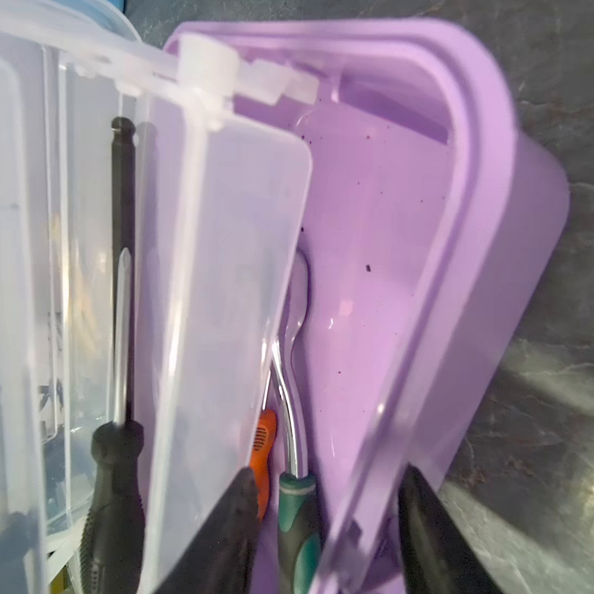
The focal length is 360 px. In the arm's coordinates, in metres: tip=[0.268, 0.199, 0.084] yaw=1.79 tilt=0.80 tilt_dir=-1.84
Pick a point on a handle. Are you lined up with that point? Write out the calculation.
Handle: at (298, 490)
Where the gripper would land, going straight down: (332, 487)
Gap right in the picture ~ -0.062 m
Gap up in the picture ~ -0.054 m
Picture right, in the arm's axes = (cos(yaw), sin(yaw)) = (cos(1.79), sin(1.79)) = (-0.217, 0.976)
Picture up, in the arm's axes = (-sin(yaw), cos(yaw)) = (-0.976, -0.217)
Move = gap right * picture right + gap up * picture up = -0.062 * (-0.217, 0.976) + (-0.054) * (-0.976, -0.217) = (0.066, -0.049) m
Goal = tip + move = (0.268, 0.199) + (0.066, -0.049) = (0.334, 0.150) m
Distance to move = sqrt(0.066**2 + (-0.049)**2) = 0.082 m
Lined up (within 0.02 m)? 0.082 >= 0.02, so no
